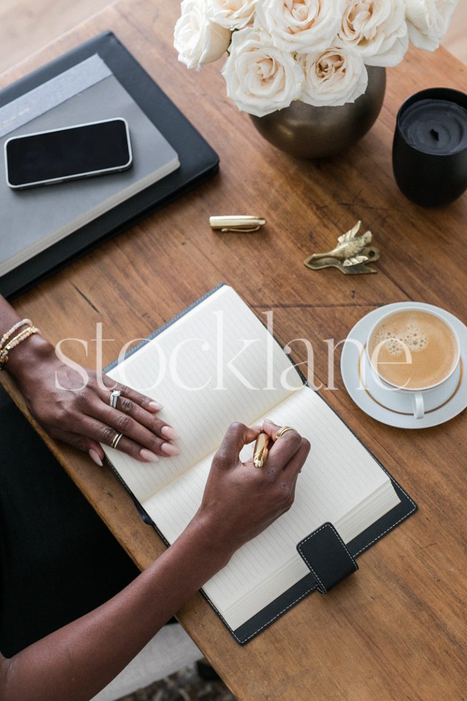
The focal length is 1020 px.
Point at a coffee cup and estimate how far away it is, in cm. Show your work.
Pixel: (413, 358)
Edges: (401, 310), (427, 409)
Apparent size = sqrt((427 - 401)**2 + (409 - 310)**2) = 102 px
Real size ~ 10.4 cm
Depth = focal length * real size / apparent size = 1020 * 10.4 / 102 = 104.0 cm
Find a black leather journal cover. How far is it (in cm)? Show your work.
Pixel: (310, 548)
Edges: (134, 346), (338, 582)
Apparent size = sqrt((338 - 134)**2 + (582 - 346)**2) = 312 px
Real size ~ 30.1 cm
Depth = focal length * real size / apparent size = 1020 * 30.1 / 312 = 98.4 cm
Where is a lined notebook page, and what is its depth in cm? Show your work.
Pixel: (314, 505)
Edges: (203, 586), (363, 446)
Apparent size = sqrt((363 - 203)**2 + (586 - 446)**2) = 213 px
Real size ~ 21.2 cm
Depth = focal length * real size / apparent size = 1020 * 21.2 / 213 = 101.5 cm
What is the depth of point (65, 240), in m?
1.155
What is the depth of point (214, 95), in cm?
122.3
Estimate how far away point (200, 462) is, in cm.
105.3
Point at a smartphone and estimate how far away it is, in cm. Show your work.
Pixel: (68, 153)
Edges: (5, 166), (129, 141)
Apparent size = sqrt((129 - 5)**2 + (166 - 141)**2) = 126 px
Real size ~ 14.4 cm
Depth = focal length * real size / apparent size = 1020 * 14.4 / 126 = 116.6 cm
